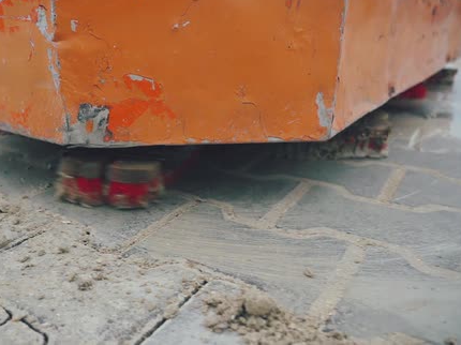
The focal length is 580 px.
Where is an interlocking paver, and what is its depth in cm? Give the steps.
Pixel: (252, 254)
Opposite edges: (151, 235), (331, 275)
Span in the image = sqrt((331 - 151)**2 + (275 - 235)**2) = 184 px
True span ~ 17.0 cm
Distance = focal length * true span / span in the image = 580 * 17.0 / 184 = 53.6 cm
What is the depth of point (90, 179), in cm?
61.0
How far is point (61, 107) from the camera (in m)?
0.570
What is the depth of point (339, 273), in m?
0.499
